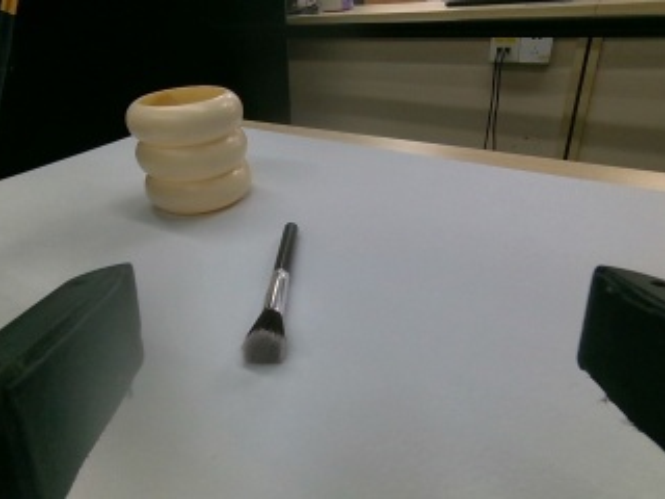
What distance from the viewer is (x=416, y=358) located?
24.4 centimetres

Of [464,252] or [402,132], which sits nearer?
[464,252]

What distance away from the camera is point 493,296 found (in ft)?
0.936

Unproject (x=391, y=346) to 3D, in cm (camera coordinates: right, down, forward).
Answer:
(3.3, 5.4, 25.3)

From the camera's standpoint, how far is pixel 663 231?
1.112 feet

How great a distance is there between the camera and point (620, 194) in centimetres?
39.8

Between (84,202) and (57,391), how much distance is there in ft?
1.497

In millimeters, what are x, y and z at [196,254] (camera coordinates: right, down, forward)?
(-107, 4, 352)

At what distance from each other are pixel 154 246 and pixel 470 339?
0.257m

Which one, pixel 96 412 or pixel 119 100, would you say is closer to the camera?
pixel 96 412

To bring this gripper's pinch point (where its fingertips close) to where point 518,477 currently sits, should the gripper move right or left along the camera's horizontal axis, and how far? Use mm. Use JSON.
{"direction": "right", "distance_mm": 70}

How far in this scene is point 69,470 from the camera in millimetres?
64

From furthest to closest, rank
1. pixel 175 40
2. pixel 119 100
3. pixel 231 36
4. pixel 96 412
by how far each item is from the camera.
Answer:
pixel 231 36
pixel 175 40
pixel 119 100
pixel 96 412

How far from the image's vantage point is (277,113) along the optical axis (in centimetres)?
151.4

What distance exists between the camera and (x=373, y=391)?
226mm

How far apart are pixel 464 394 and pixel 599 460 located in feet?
0.193

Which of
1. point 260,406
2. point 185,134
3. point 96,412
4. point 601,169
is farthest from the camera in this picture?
point 601,169

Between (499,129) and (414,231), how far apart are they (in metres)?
1.298

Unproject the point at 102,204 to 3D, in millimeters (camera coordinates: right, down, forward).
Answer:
(-233, -45, 449)

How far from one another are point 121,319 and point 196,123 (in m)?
0.322

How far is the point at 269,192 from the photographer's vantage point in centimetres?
44.9

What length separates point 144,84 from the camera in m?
1.082

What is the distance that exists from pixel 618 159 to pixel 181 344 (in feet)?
4.975

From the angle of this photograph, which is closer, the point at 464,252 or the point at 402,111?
the point at 464,252

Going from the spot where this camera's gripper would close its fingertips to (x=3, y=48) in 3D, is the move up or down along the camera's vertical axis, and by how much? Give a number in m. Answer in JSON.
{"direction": "up", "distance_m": 0.124}

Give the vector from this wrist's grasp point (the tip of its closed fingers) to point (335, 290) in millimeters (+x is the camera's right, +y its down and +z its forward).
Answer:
(-3, 21, 189)

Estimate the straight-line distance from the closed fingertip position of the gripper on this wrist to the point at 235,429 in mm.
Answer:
136
